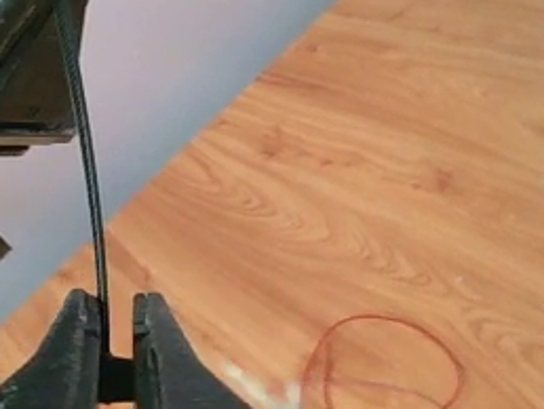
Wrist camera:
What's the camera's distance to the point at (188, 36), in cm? The depth is 87.7 centimeters.
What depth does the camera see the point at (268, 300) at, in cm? Looks like 66.4 centimeters.
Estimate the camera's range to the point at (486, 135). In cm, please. Approximately 68.3 centimeters.
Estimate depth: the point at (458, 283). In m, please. It's about 0.598 meters away.
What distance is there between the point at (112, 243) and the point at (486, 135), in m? Approximately 0.358 meters.
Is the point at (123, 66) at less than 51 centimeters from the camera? No.
